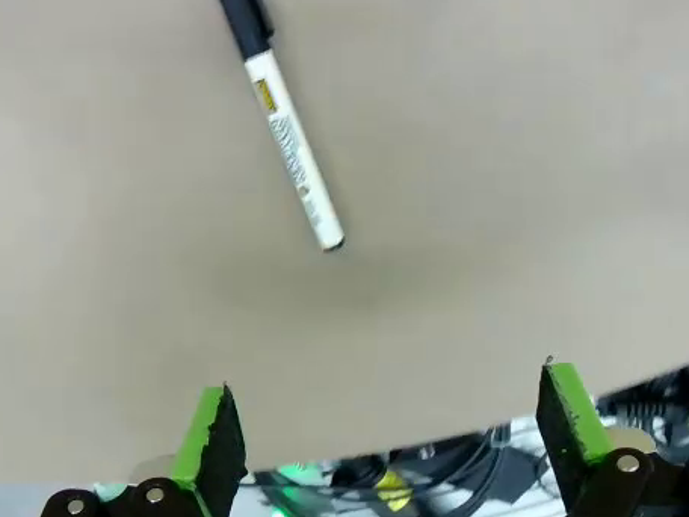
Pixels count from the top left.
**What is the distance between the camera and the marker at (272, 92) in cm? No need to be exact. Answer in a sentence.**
The camera is separated from the marker at (272, 92) by 21 cm.

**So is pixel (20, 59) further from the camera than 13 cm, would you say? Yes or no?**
Yes

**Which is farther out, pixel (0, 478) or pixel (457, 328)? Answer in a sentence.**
For pixel (0, 478) versus pixel (457, 328), the deeper object is pixel (0, 478).

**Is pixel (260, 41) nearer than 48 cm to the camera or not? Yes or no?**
Yes

